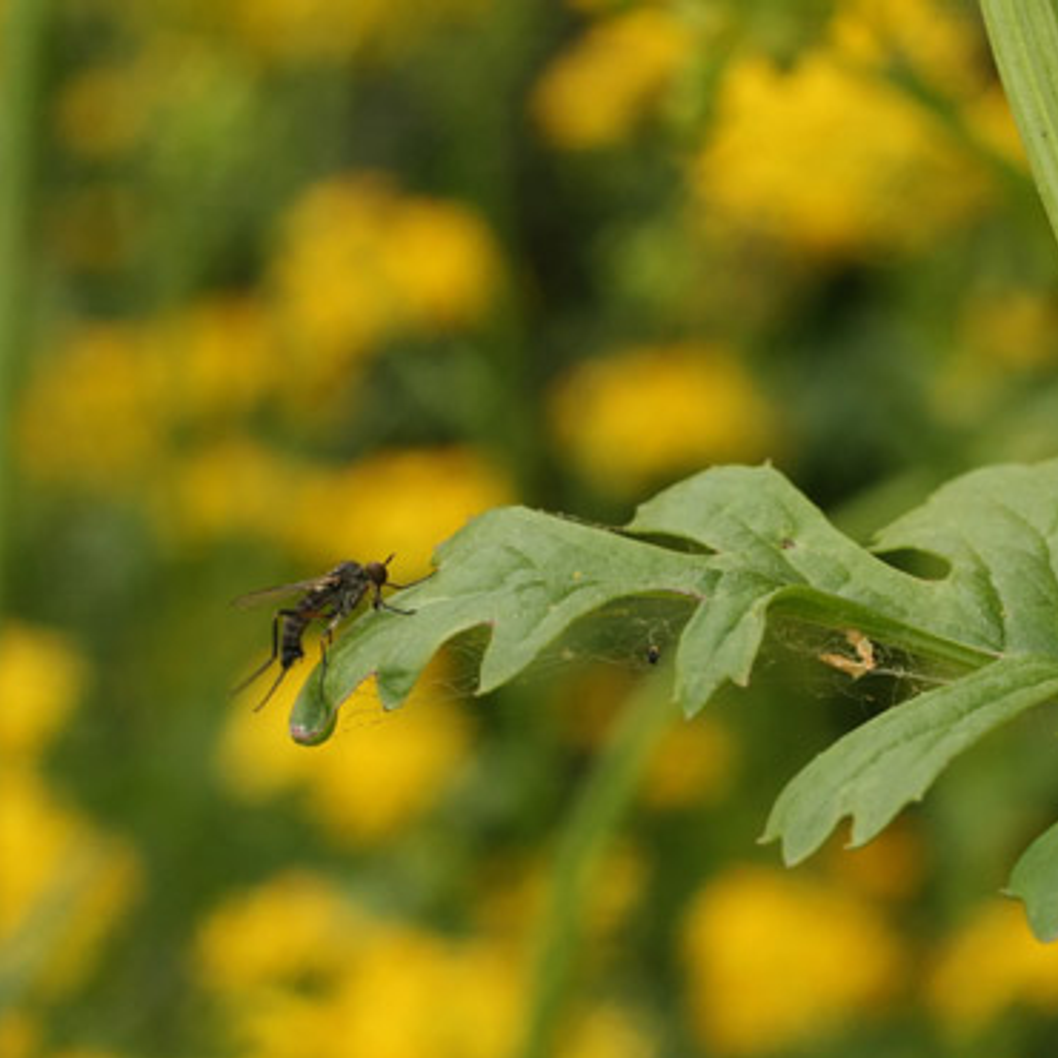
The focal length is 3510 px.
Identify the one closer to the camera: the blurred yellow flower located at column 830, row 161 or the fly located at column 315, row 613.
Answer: The fly.
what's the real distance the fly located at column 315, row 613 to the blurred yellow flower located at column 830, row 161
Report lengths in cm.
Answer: Close to 15.4 centimeters.
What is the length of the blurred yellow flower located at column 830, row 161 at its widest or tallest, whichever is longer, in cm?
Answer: That's around 2.4 centimeters.
